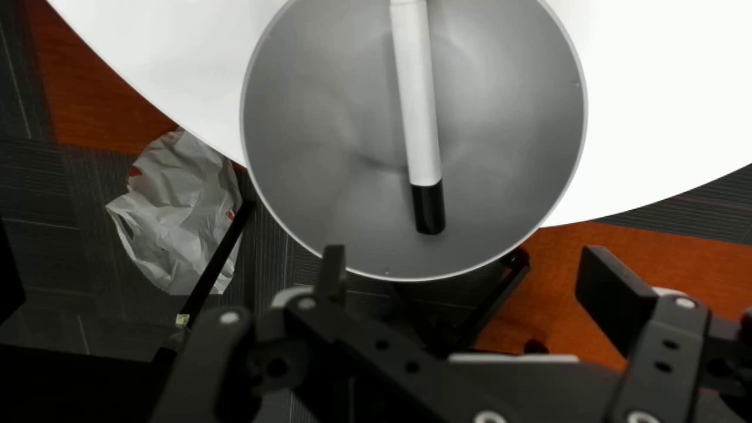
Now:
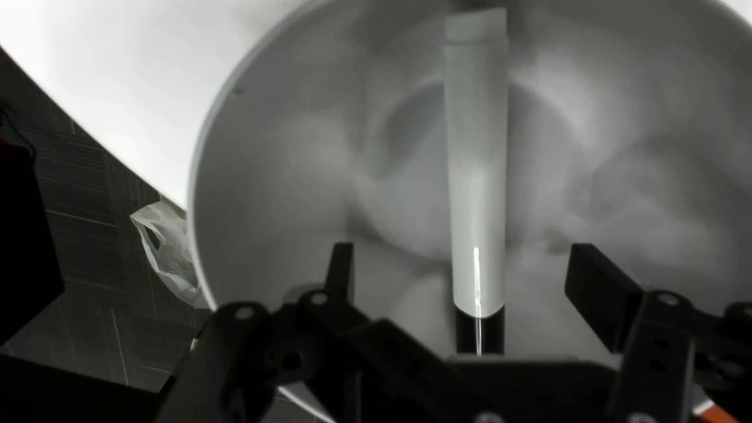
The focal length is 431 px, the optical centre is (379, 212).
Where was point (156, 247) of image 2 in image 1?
[131, 236]
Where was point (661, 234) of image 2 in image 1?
[526, 119]
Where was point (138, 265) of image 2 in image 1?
[104, 267]
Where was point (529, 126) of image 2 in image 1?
[445, 59]
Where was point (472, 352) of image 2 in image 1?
[422, 214]
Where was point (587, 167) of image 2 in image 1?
[483, 85]
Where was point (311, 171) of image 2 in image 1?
[308, 95]
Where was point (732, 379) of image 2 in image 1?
on the gripper
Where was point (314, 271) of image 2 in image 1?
[313, 165]
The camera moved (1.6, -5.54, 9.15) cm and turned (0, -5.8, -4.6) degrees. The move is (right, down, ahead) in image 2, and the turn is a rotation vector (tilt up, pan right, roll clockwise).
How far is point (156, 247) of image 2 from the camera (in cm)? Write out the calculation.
Same point in image 1: (131, 236)
Lens distortion: small
With the camera's turn undone = (131, 236) rotated by (0, 5.8, 4.6) degrees = (185, 218)
Parallax in x = 185 − 156 = 29 px
Pixels from centre = 185 − 379 = -194 px
Depth = (focal length × move right − pixels from centre × move ahead) / parallax = (431 × 1.6 − (-194) × 9.15) / 29 = (689.6 − (-1775.1)) / 29 = 2464.7 / 29 = 85.0 cm
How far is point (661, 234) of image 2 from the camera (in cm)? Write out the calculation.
Same point in image 1: (526, 119)
Lens distortion: small
With the camera's turn undone = (526, 119) rotated by (0, 5.8, 4.6) degrees = (584, 129)
Parallax in y = 129 − 234 = -105 px
Pixels from centre = 129 − 212 = -83 px
Depth = (focal length × move down − pixels from centre × move ahead) / parallax = (431 × (-5.54) − (-83) × 9.15) / (-105) = (-2387.74 − (-759.45)) / (-105) = -1628.29 / (-105) = 15.5 cm
